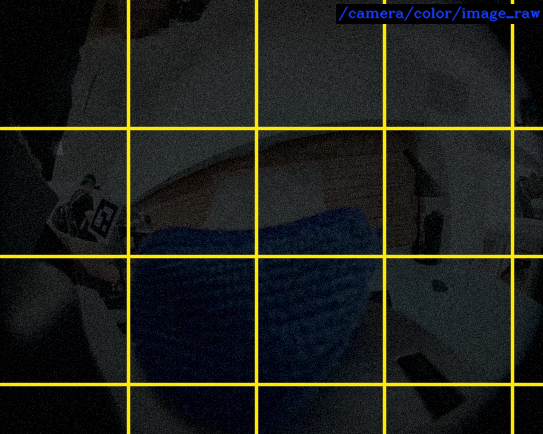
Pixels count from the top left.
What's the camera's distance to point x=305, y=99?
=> 51.2 centimeters
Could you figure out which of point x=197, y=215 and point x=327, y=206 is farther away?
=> point x=197, y=215
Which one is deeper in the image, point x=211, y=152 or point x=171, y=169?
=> point x=171, y=169
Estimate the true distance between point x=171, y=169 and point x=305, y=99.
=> 101.5 centimeters
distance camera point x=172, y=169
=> 80.5 centimeters
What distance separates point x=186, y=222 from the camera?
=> 100.8 centimeters
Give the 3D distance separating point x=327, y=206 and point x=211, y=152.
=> 74.2 centimeters
